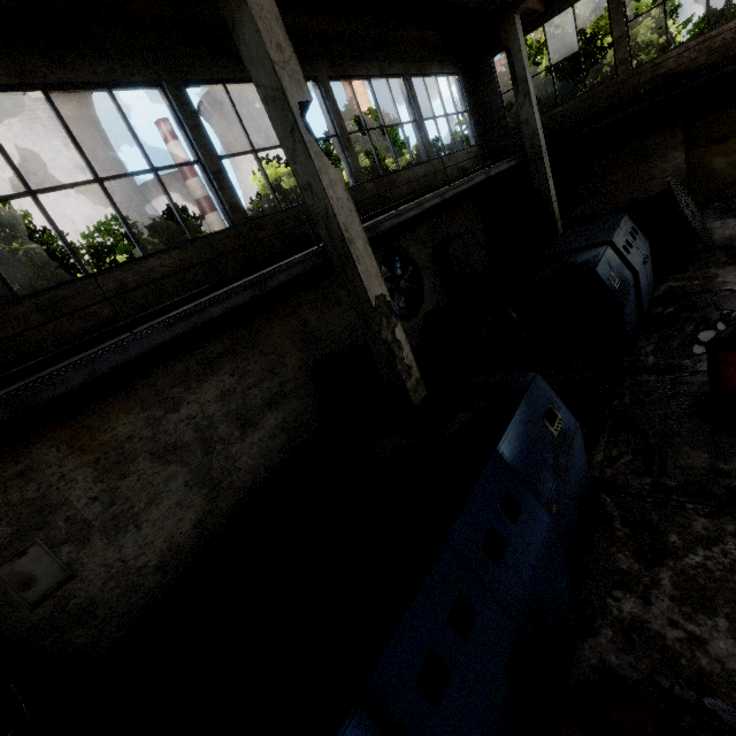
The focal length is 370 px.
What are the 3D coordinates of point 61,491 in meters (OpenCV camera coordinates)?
(-4.40, 1.78, 5.29)

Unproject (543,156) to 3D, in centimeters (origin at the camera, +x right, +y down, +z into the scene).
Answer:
(562, -676, 1179)

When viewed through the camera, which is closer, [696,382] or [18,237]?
[696,382]

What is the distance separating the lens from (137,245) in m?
6.16

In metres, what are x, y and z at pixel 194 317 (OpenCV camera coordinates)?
(-2.07, -0.60, 4.39)

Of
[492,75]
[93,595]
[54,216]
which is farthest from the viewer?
[54,216]

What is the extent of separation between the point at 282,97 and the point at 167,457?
5.75 metres

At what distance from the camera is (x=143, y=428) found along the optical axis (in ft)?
19.9

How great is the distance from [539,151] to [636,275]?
255 inches

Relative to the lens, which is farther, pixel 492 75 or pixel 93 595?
pixel 492 75

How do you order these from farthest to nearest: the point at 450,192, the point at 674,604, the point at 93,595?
the point at 450,192, the point at 93,595, the point at 674,604

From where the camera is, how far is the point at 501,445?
364cm

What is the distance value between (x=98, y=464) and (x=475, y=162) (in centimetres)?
1589

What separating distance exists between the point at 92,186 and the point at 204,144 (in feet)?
240

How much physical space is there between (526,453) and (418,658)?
2.16m

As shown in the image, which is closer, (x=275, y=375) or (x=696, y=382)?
(x=696, y=382)

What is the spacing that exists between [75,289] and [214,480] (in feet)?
12.6

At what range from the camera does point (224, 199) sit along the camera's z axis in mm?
7215

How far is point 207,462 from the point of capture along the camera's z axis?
6785 millimetres

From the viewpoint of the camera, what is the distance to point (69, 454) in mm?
5371

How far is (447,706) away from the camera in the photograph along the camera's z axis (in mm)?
2316

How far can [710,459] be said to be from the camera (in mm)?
4531

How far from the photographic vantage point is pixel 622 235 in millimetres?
8102
